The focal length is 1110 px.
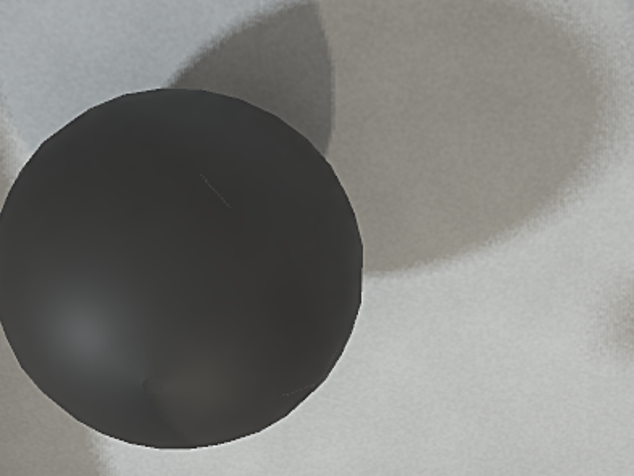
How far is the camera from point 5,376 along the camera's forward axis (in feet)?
0.57

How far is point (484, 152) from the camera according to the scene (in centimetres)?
14.9

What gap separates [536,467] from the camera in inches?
7.09

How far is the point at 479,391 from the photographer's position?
17.2cm

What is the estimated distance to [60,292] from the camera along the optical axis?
0.385ft

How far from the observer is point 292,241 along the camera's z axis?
0.392ft

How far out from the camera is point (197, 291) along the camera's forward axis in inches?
4.52

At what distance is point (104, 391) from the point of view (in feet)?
0.39
